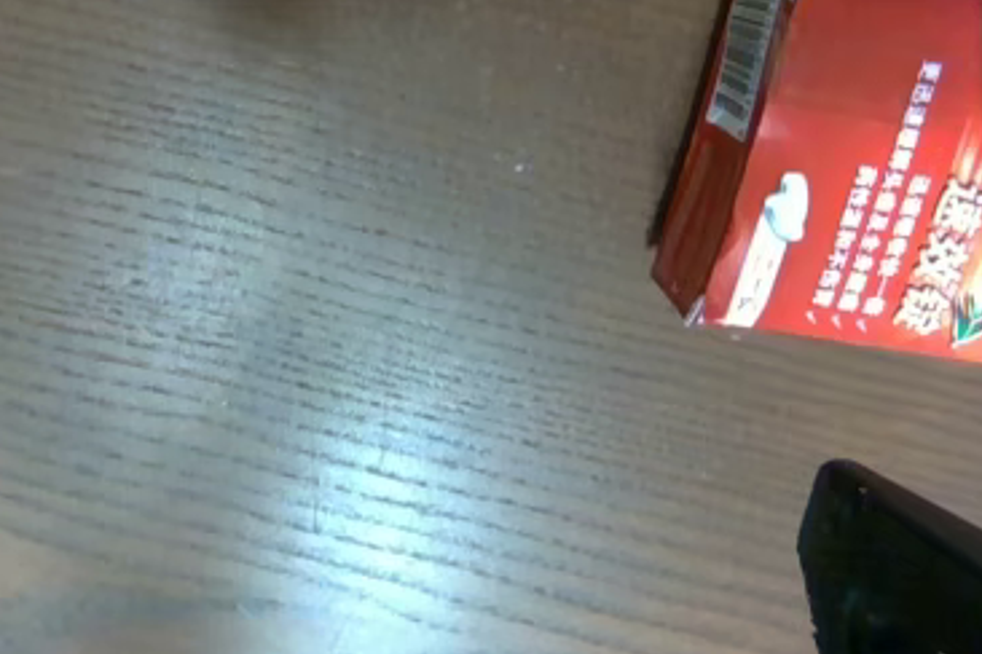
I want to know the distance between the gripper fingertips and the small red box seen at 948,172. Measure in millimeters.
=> around 122mm
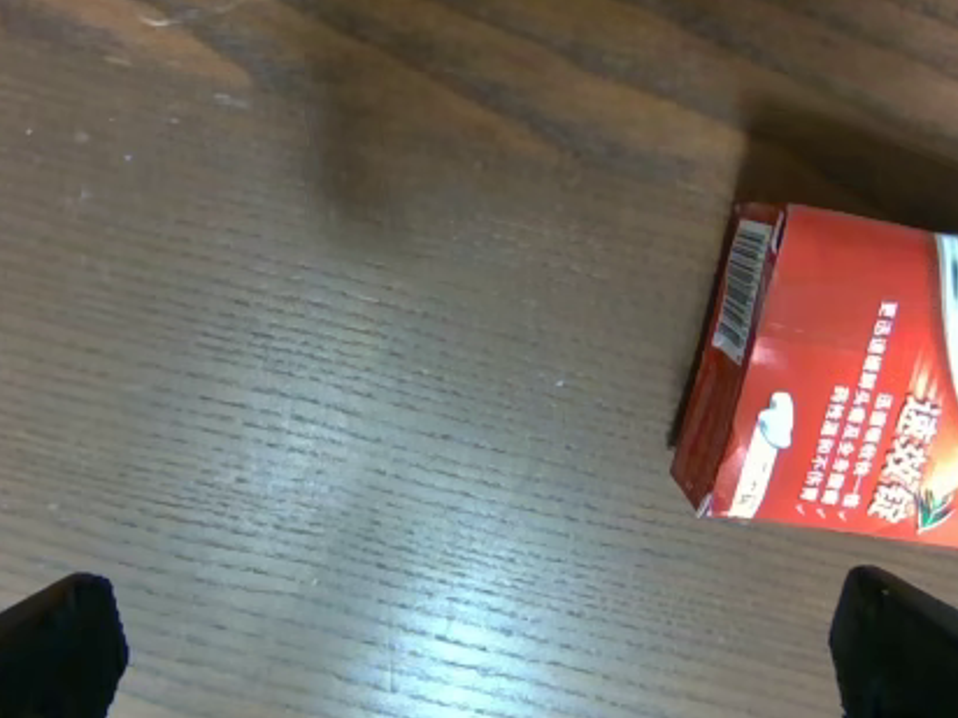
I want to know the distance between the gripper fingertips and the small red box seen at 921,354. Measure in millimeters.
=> around 121mm
